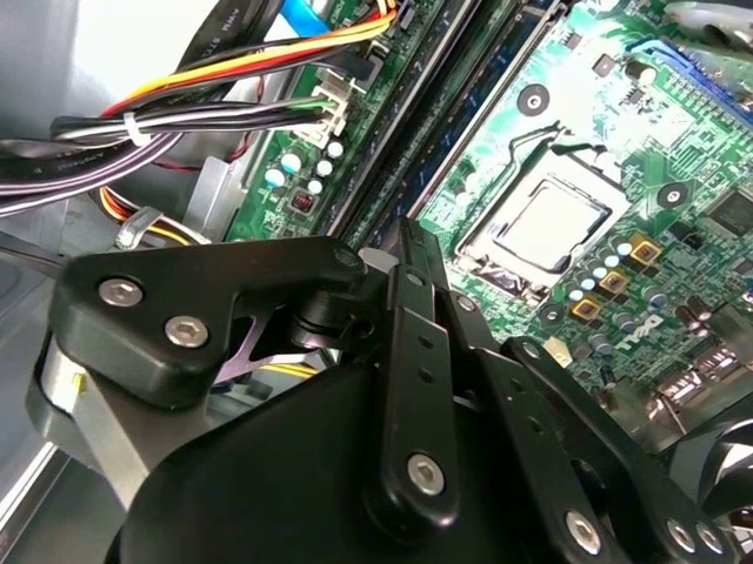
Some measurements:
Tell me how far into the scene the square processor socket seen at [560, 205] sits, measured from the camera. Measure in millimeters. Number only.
194
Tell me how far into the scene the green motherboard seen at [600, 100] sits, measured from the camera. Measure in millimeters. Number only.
174
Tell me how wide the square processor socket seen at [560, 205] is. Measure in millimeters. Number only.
67
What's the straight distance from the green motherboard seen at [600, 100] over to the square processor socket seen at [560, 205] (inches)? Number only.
1.7
